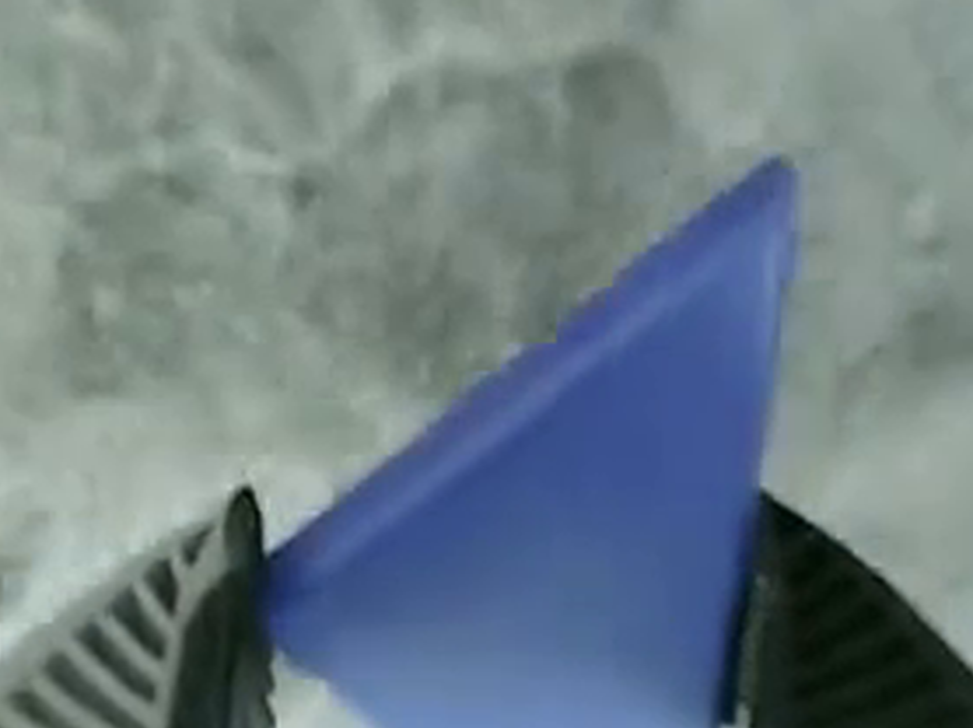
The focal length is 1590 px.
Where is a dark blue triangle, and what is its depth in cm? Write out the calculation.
Position in the image: (554, 568)
Edges: (332, 510), (747, 574)
Apparent size = sqrt((747 - 332)^2 + (574 - 510)^2) = 420 px
Physical size ≈ 3.1 cm
Distance = focal length * physical size / apparent size = 1590 * 3.1 / 420 = 11.7 cm
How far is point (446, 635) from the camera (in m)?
0.117
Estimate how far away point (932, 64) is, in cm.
12.8
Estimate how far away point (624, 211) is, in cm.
13.3
